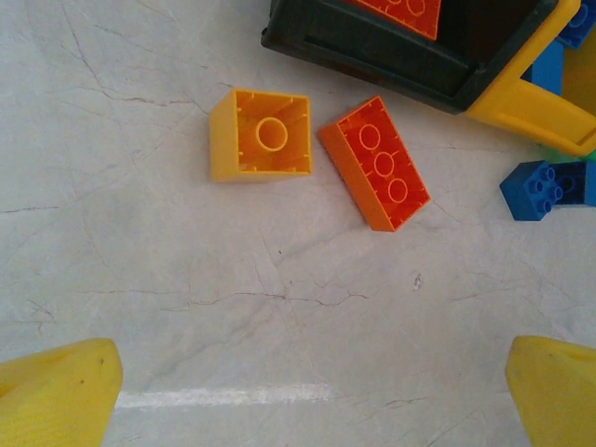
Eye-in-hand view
### how much do we shift the wrist sideways to center the fingers on the upturned yellow brick at x=261, y=134
left by 20 mm

### How far does the TCP still need to travel forward to reach the level of the orange brick at x=374, y=177?
around 120 mm

### Does the hand's line of travel pass the orange brick at x=374, y=177 at a distance of 50 mm or less?
yes

### teleop check: sideways distance from claw to the black bin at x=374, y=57?
right by 30 mm

### How much do I need to move up or down, in my own frame, to center the gripper on the black bin?
up by 58 mm

### tcp to the black bin along the approach axis, how far
around 125 mm

### remaining fingertip advance to the upturned yellow brick at x=261, y=134?
around 84 mm

